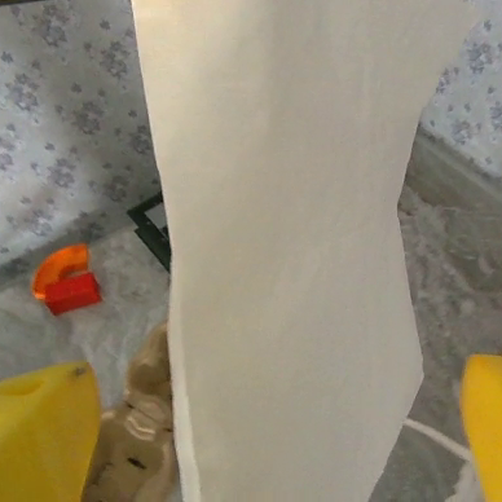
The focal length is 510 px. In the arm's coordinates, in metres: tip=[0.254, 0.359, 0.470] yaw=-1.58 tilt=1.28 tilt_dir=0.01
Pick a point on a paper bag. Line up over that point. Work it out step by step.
Paper bag: pixel (296, 43)
Where the gripper would land: below the picture
Gap right in the picture ≈ 0.007 m
Gap up in the picture ≈ 0.061 m
Picture right, in the arm's axes = (cos(yaw), sin(yaw)) = (cos(-1.58), sin(-1.58)) = (-0.009, -1.000)
Picture up, in the arm's axes = (-sin(yaw), cos(yaw)) = (1.000, -0.009)
Move = gap right × picture right + gap up × picture up = 0.007 × (-0.009, -1.000) + 0.061 × (1.000, -0.009) = (0.061, -0.008) m
Target = tip + move = (0.254, 0.359) + (0.061, -0.008) = (0.315, 0.351) m
Distance to move = √(0.061² + (-0.008)²) = 0.062 m
Already lined up (within 0.02 m)? 0.062 ≥ 0.02, so no
